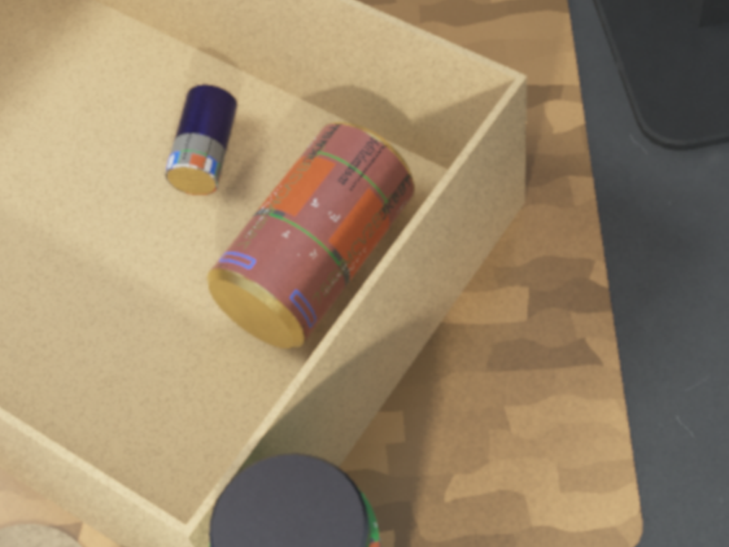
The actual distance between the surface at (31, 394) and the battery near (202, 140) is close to 18.1 centimetres.
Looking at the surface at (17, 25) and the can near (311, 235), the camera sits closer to the can near (311, 235).
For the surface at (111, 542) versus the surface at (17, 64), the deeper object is the surface at (17, 64).
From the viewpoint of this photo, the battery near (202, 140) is 86.9 centimetres away.
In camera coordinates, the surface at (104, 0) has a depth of 97.0 centimetres.
